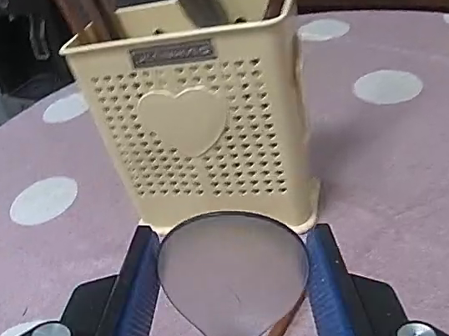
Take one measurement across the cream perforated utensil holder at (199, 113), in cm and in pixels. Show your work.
Real size: about 13.5 cm
Opposite edges: (98, 130), (304, 106)
Size in pixels = sqrt((304 - 98)^2 + (130 - 106)^2) = 207 px
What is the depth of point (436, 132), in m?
0.408
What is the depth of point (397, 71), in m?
0.519
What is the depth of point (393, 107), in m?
0.460
